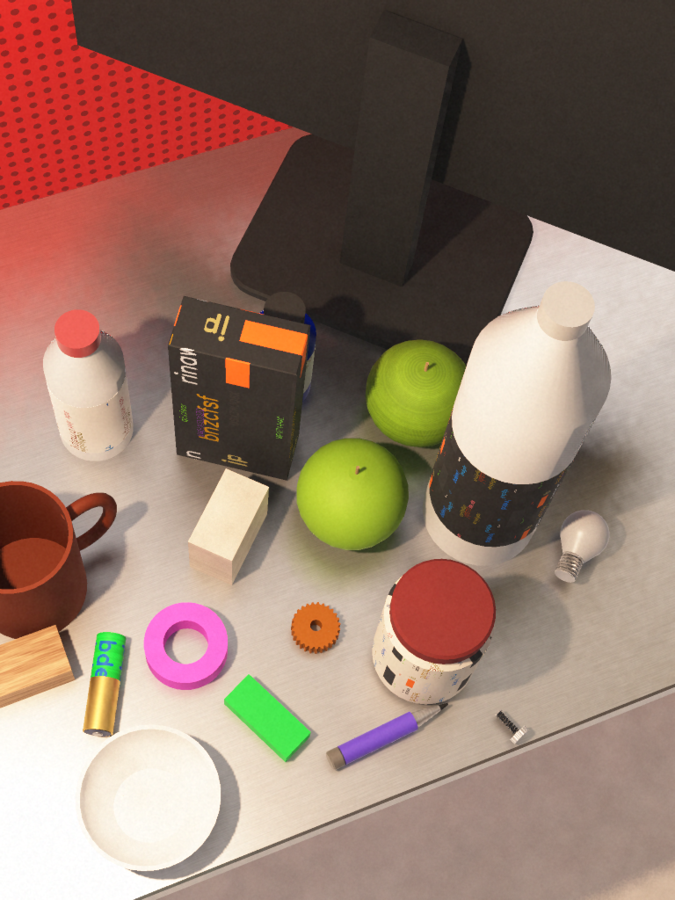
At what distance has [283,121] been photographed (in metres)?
1.061

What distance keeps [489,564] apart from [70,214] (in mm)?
450

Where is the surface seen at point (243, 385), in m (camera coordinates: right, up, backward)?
(-0.064, 0.044, -0.947)

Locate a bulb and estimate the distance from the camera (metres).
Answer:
[580,542], 1.037 metres

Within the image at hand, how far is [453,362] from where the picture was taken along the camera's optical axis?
104.9 centimetres

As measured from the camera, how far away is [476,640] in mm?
916

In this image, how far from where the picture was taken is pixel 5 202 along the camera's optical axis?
1.323 meters

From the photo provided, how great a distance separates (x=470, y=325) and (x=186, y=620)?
335 millimetres

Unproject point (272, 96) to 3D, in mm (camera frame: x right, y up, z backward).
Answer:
(-48, 262, -1039)

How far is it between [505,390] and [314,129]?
0.320m

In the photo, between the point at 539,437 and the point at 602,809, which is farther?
the point at 602,809

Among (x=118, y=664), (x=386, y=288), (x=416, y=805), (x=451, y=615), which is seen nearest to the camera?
(x=451, y=615)

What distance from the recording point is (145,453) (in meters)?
1.076

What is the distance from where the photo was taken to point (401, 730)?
987mm

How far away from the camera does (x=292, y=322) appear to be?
933mm

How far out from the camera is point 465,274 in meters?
1.152

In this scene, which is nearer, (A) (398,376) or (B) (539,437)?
(B) (539,437)

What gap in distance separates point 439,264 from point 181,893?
80.7 centimetres

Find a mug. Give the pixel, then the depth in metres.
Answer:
[39, 552], 1.033 metres
